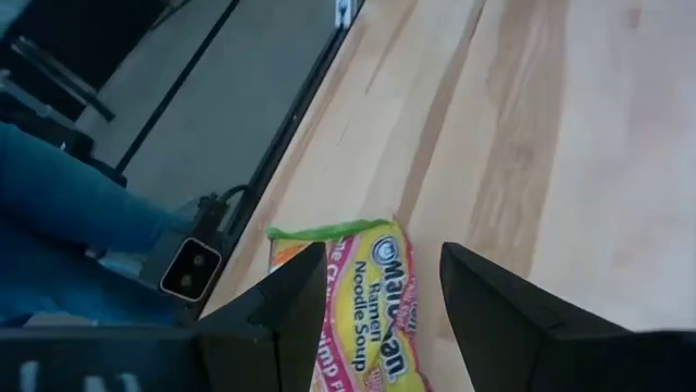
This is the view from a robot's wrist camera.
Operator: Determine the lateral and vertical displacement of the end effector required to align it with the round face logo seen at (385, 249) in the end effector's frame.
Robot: 1.1 cm right / 6.2 cm down
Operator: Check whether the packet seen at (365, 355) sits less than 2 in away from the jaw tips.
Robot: no
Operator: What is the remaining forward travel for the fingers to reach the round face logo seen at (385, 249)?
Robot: 11.7 cm
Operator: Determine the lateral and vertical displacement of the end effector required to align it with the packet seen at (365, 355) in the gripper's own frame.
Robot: 0.3 cm left / 10.3 cm down
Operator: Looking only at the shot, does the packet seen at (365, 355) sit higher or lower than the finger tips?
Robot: lower
